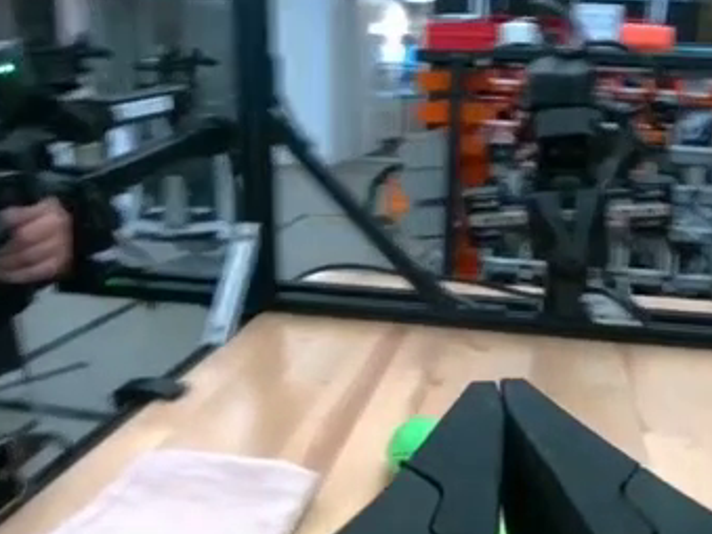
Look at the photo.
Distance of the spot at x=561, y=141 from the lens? approximately 0.57 meters
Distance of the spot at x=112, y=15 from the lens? approximately 4.74 meters
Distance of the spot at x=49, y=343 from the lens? approximately 3.10 meters
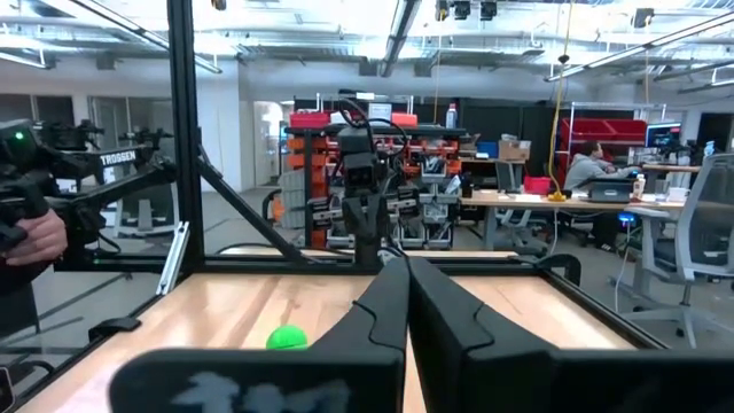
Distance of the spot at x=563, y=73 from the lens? approximately 4.78 meters
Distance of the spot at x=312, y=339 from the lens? approximately 0.51 meters
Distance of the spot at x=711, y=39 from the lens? approximately 4.45 meters
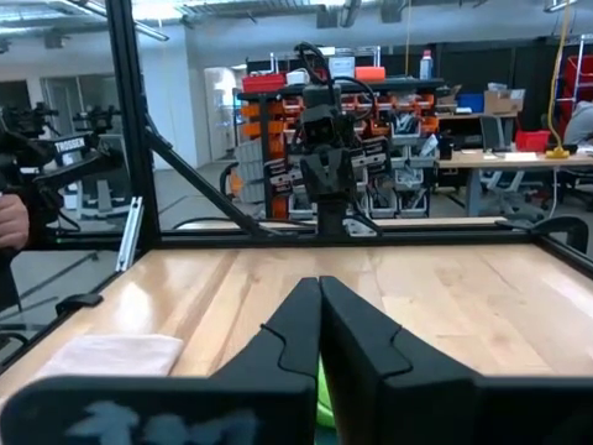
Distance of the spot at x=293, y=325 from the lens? approximately 0.07 meters
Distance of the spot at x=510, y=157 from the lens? approximately 2.35 meters
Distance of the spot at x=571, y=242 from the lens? approximately 0.72 meters
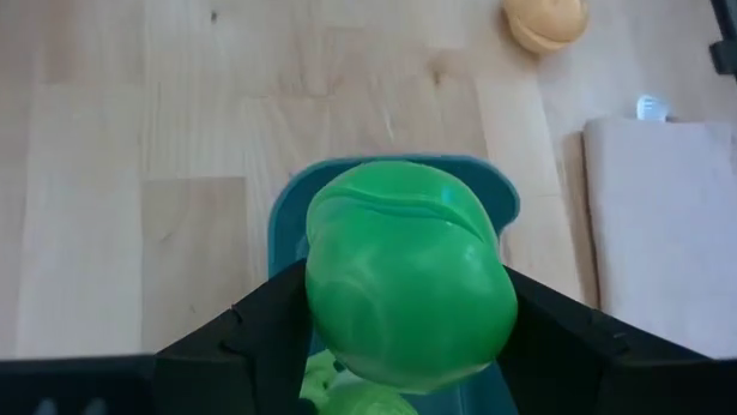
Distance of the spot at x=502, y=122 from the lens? approximately 0.23 meters
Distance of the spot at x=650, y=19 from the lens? approximately 0.28 meters
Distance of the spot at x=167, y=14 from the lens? approximately 0.19 meters
